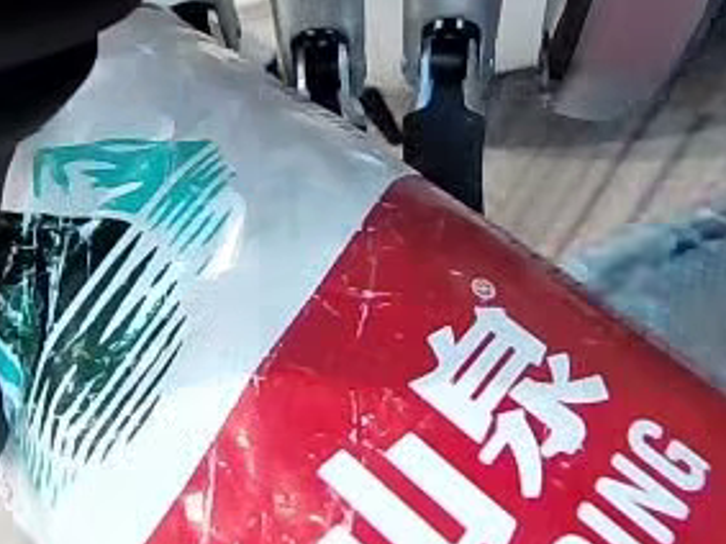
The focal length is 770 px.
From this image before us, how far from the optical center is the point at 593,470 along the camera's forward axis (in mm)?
73

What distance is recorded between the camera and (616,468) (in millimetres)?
73

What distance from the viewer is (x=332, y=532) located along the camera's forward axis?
0.07 metres

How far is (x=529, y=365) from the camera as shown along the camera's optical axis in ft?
0.25

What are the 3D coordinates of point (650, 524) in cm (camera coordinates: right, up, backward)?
(2.5, -2.2, -7.1)

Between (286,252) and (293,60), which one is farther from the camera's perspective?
(293,60)

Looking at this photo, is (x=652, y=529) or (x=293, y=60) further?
(x=293, y=60)

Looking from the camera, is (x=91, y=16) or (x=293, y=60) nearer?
(x=91, y=16)

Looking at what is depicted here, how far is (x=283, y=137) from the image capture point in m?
0.09

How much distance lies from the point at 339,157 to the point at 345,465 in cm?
3.3

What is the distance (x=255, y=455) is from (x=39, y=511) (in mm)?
32

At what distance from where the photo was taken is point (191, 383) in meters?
0.08

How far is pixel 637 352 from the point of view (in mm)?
81

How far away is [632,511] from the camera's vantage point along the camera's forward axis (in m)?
0.07

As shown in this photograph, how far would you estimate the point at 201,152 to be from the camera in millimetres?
84

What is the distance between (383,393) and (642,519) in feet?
0.08

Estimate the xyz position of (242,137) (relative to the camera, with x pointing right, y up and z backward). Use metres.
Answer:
(-0.013, 0.015, -0.085)

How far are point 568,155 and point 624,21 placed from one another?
1.976 ft

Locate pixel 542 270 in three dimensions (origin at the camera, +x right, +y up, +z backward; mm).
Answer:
(19, 0, -85)

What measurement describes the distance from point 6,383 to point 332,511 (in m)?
0.05
